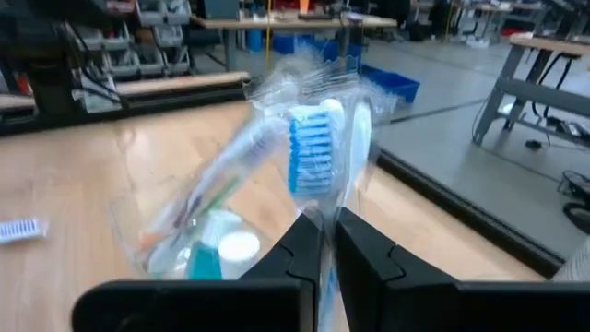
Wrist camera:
Query: Tell me if pixel (505, 69) is nearer to the camera than 90 cm.
Result: no
Query: Estimate depth: pixel (121, 271).
Result: 25 cm
Query: Tell me the distance from the camera to pixel (47, 34).
Result: 39 cm
Query: If you measured from the camera, would pixel (301, 28) or pixel (41, 176) be closer?
Result: pixel (41, 176)
Query: How far is pixel (232, 41) from me, looking through this camera?
Result: 230 cm
Query: Could you tell me how far apart pixel (301, 28) and pixel (232, 41) really are?
Result: 55 cm
